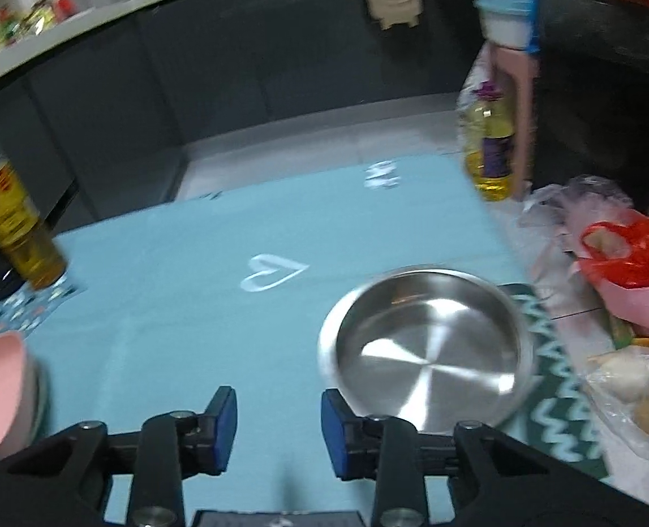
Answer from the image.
Query: Which is nearer to us in this shot, pixel (483, 348) or pixel (76, 345)?
Result: pixel (483, 348)
Query: Who's closer to the camera, pixel (369, 188) or pixel (321, 283)?
Result: pixel (321, 283)
Query: Determine the additional camera distance of pixel (181, 266) over pixel (177, 354). Use cm. Digits only.
Result: 7.5
Query: Pixel (76, 345) and pixel (321, 283): distance, in cm? Digits only.
Result: 21.4
Query: How long would a straight line from pixel (483, 348) to pixel (181, 266) be, in cm? Digits only.
Result: 25.8
Query: what is distance of pixel (51, 76) to the camera
Use cm. Digits only.
Result: 76.7
